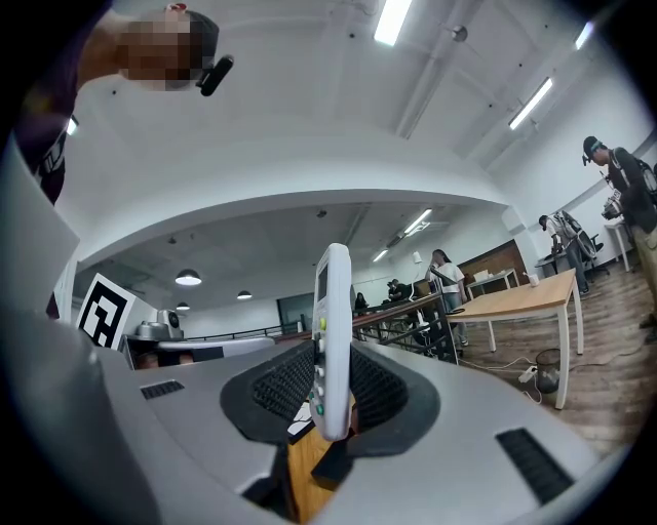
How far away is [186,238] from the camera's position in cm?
316.6

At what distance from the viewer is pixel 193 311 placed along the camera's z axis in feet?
16.798

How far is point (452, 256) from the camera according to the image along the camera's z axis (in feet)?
15.294

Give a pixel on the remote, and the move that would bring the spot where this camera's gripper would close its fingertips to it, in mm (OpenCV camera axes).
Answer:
[332, 329], offset (8, -11, -11)

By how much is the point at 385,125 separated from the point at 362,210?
2.262 meters

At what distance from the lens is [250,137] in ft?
5.210

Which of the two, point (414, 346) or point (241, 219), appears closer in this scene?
point (414, 346)

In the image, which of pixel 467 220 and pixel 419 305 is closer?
pixel 419 305

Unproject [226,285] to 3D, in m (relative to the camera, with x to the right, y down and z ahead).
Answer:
(-4.327, 0.888, 5.712)

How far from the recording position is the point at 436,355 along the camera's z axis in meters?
1.395

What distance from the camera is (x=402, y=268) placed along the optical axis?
7.098 metres

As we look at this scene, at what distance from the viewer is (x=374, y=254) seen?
7.260 meters

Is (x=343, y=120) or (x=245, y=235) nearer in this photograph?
(x=343, y=120)

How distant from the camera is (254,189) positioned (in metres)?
1.348

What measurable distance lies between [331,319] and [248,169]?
6.291 ft

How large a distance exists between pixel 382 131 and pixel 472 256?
177.16 inches

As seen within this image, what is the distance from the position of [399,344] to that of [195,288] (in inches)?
296.49

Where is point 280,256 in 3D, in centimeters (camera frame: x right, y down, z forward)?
(-182.6, -26.2, 549.0)
